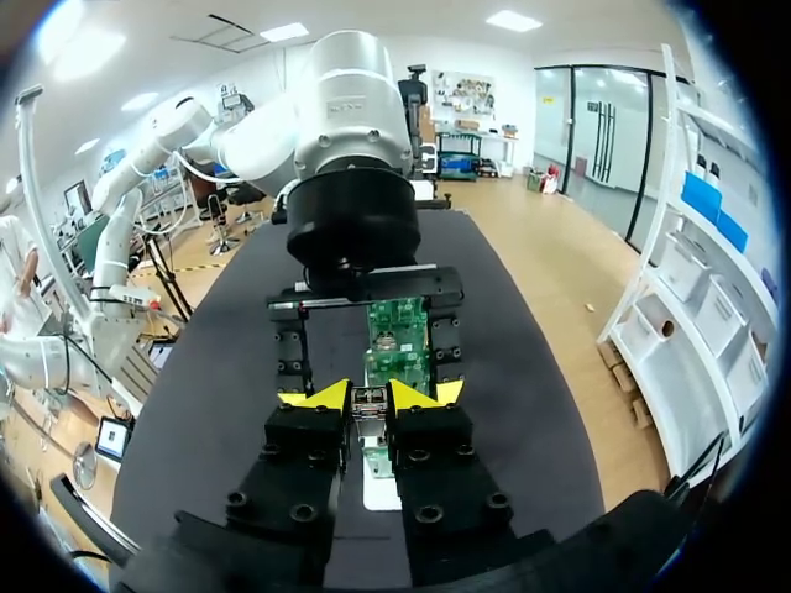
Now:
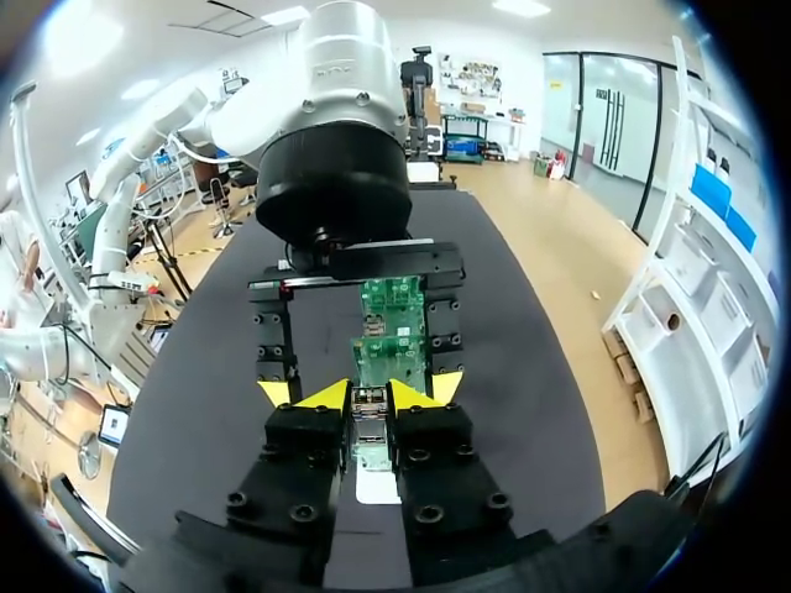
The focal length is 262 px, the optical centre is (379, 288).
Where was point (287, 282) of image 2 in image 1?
[305, 303]
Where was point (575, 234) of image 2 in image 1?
[569, 248]
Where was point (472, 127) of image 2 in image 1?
[466, 145]
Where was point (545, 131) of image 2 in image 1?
[538, 146]
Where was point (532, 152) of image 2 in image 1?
[525, 167]
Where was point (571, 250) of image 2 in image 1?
[565, 264]
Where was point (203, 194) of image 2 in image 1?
[200, 210]
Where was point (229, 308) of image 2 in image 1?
[233, 325]
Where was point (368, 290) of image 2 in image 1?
[376, 310]
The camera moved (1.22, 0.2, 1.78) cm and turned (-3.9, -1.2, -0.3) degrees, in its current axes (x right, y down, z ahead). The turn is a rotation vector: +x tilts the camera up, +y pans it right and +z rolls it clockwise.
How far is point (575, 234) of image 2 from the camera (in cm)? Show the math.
Same point in image 1: (569, 248)
Lens distortion: too large to triangulate
Depth by eye ≈ 184.2 cm
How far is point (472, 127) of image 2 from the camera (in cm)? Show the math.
Same point in image 1: (466, 145)
Lens distortion: too large to triangulate
Depth by eye ≈ 319.8 cm
